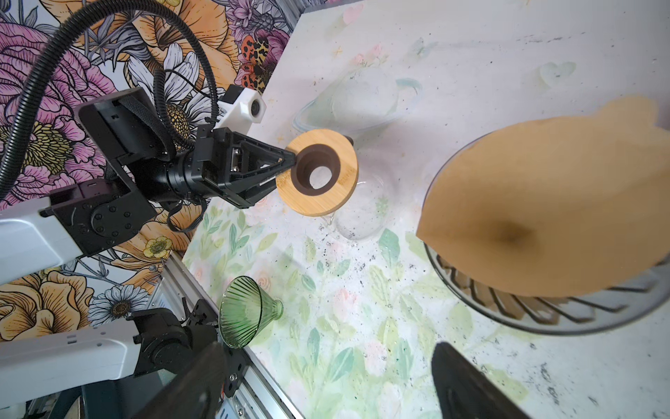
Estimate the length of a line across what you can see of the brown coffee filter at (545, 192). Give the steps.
Physical size ≈ 8.4 cm
Edges: (528, 121), (570, 295)
Size in pixels = √((570 - 528)² + (295 - 121)²) = 179 px
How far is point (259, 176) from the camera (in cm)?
26.8
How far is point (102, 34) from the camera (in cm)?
43.7
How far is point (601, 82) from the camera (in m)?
0.27
